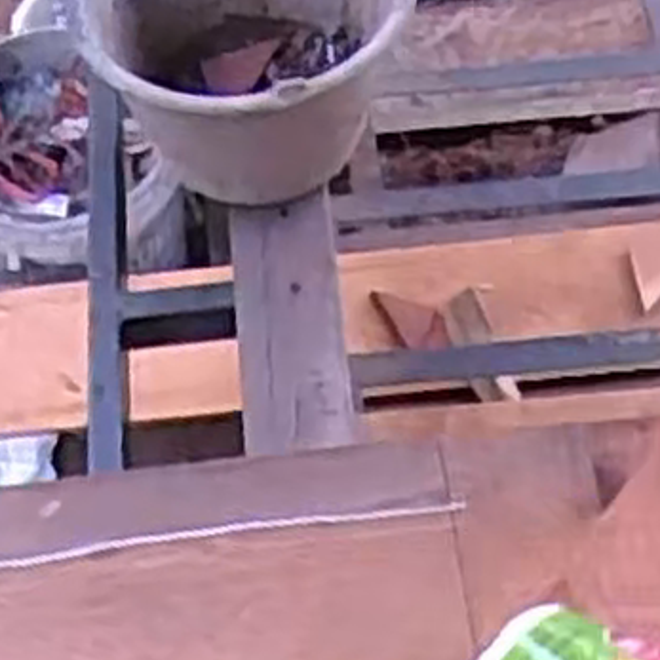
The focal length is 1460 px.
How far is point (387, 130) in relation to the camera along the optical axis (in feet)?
6.71

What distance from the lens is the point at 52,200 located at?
1606 millimetres

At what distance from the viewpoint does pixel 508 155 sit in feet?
6.82

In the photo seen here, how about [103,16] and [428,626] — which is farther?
[103,16]

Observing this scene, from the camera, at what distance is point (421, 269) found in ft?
5.42

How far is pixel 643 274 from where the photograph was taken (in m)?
1.64

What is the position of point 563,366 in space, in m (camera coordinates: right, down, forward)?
(0.240, 0.036, 1.522)

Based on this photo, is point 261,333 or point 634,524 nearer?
point 634,524

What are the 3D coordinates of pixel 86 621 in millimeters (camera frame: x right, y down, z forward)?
(-96, 114, 583)

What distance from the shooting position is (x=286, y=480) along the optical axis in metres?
0.61

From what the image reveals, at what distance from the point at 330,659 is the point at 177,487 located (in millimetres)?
93

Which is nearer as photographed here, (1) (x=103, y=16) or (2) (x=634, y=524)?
(2) (x=634, y=524)

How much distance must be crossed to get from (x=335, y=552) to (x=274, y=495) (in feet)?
0.11

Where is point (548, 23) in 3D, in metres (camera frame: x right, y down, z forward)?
(0.324, -0.453, 2.142)

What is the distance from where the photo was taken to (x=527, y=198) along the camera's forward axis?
174.9cm

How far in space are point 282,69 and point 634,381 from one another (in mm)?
540

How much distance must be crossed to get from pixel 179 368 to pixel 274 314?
33.3 centimetres

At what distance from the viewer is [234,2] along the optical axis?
130.3cm

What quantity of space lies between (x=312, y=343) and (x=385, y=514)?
0.60m

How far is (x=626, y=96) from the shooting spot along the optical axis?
2.08m

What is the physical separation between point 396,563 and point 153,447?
1.05 metres
